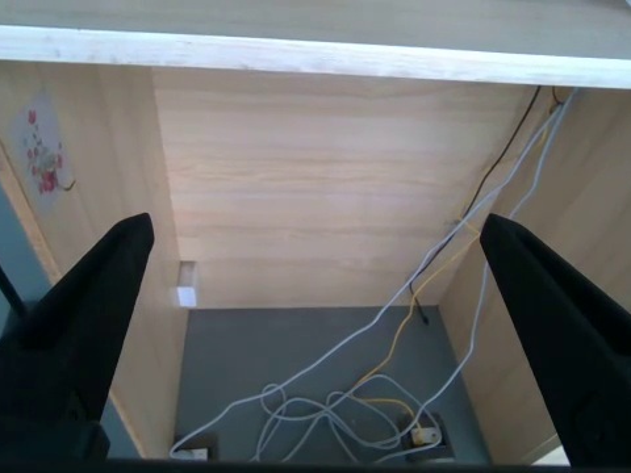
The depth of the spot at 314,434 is one thousand thirty-three millimetres.
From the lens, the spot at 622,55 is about two hundred sixty-five millimetres away.
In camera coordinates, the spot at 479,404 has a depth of one thousand one hundred three millimetres.
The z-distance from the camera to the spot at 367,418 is one thousand sixty-nine millimetres.
